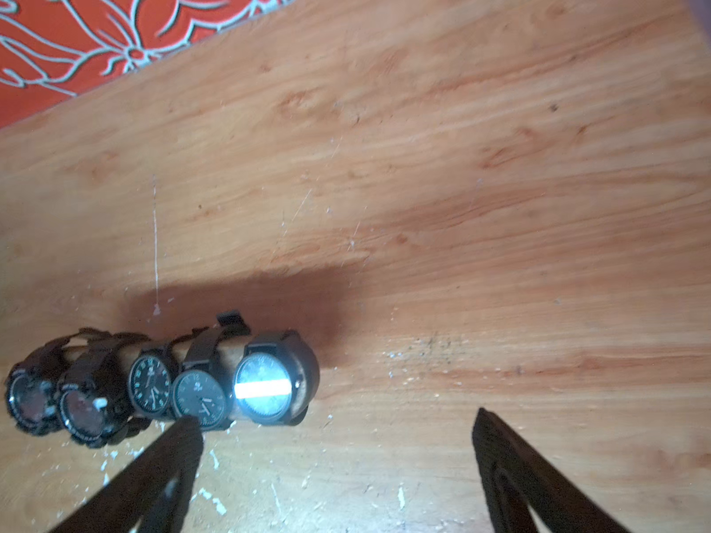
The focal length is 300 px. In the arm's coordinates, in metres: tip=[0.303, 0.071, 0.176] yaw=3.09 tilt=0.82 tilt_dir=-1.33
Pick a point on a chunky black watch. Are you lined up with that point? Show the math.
Chunky black watch: at (35, 374)
Spot straight below the gripper: (398, 389)
Error right in the image ~ -0.265 m
Error up in the image ~ 0.009 m
Image right, in the arm's axes = (cos(yaw), sin(yaw)) = (cos(3.09), sin(3.09)) = (-0.999, 0.052)
Image up, in the arm's axes = (-sin(yaw), cos(yaw)) = (-0.052, -0.999)
Move = error right * image right + error up * image up = -0.265 * (-0.999, 0.052) + 0.009 * (-0.052, -0.999) = (0.264, -0.023) m
Target = tip + move = (0.303, 0.071) + (0.264, -0.023) = (0.567, 0.048) m
Length of the move = sqrt(0.264**2 + (-0.023)**2) = 0.265 m
Lined up (within 0.02 m)? 0.265 >= 0.02, so no
